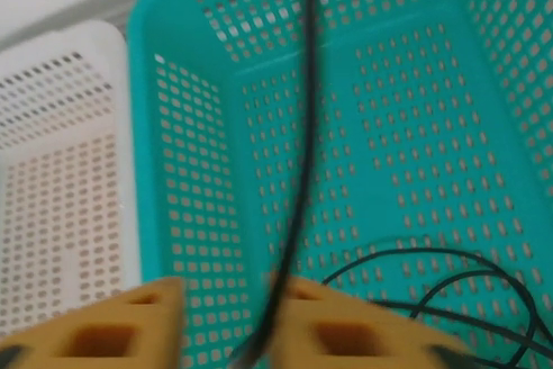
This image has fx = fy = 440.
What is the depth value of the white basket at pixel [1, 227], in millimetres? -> 444
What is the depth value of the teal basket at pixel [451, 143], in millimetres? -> 307
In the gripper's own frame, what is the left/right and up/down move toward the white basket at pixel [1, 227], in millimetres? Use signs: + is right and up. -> (-226, -211)
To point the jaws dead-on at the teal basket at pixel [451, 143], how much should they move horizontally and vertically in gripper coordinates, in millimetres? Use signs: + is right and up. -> (+157, -71)
